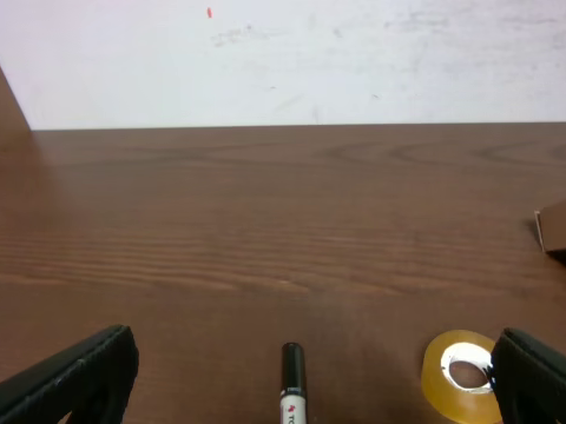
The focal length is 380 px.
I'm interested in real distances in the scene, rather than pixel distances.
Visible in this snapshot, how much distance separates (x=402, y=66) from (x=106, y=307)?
1.539 feet

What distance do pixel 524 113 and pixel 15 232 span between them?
67.1cm

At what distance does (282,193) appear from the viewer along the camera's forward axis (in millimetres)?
449

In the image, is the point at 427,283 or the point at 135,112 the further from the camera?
the point at 135,112

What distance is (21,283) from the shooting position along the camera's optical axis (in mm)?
365

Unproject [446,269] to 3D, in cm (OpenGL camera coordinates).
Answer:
(14.2, -5.0, -32.2)

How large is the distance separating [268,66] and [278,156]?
0.470 ft

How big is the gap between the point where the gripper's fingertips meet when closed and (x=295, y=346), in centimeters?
17.8

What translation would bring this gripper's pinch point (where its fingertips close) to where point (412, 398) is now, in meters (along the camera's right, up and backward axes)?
(0.075, -0.083, -0.139)

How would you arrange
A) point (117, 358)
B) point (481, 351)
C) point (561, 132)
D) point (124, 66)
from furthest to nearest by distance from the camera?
point (124, 66), point (561, 132), point (481, 351), point (117, 358)

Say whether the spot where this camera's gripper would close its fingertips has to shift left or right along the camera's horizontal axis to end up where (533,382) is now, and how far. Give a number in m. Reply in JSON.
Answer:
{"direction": "right", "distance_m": 0.045}

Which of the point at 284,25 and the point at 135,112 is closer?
the point at 284,25

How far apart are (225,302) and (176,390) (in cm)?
7.8

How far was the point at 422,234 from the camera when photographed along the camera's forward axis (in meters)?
0.36

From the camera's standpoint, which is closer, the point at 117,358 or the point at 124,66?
the point at 117,358

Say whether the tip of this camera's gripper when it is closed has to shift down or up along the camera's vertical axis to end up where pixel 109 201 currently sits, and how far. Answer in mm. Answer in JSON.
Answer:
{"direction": "up", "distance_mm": 46}

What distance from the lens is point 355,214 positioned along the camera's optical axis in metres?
0.40

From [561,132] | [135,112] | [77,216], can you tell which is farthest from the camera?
[135,112]

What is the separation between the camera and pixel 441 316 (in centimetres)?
28.2

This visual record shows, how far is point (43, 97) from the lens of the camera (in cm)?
66.7

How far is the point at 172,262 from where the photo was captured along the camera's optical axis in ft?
1.21

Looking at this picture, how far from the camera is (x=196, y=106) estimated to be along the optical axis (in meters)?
0.62

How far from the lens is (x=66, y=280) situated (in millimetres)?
362

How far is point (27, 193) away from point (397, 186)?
46.4cm

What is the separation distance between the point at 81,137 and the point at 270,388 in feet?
1.88

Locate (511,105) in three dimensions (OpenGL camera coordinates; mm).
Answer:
(330, 155, -529)

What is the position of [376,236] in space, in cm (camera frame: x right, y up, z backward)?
(9.2, -2.4, -36.8)
